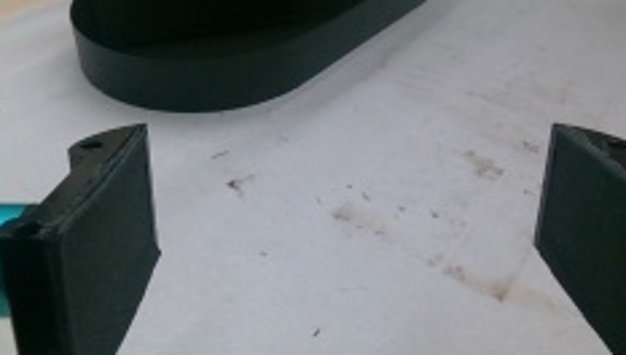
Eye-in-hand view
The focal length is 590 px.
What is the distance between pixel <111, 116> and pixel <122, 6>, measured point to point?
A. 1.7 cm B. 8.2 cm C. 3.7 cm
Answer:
B
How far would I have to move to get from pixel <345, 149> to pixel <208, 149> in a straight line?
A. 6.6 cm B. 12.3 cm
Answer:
A
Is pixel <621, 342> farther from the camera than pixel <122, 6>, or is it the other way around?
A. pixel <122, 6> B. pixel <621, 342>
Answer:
A
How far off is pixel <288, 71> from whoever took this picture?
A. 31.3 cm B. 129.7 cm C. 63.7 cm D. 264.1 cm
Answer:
A
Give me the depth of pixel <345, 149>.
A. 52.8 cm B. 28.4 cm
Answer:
B
